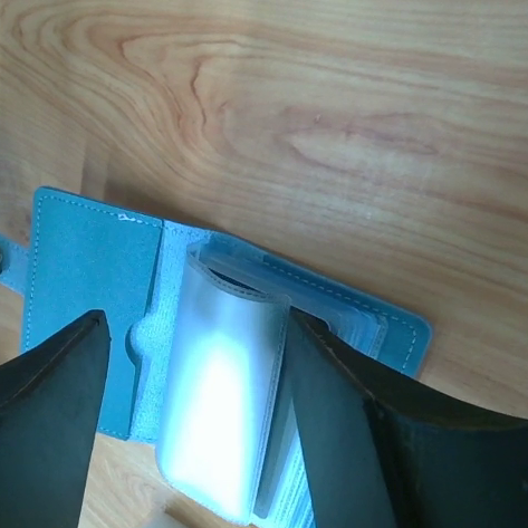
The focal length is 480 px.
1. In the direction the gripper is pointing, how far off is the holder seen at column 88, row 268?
0.041m.
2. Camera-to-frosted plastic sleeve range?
0.163m.
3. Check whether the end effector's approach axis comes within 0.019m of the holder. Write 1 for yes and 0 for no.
0
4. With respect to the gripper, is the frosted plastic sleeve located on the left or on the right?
Right.
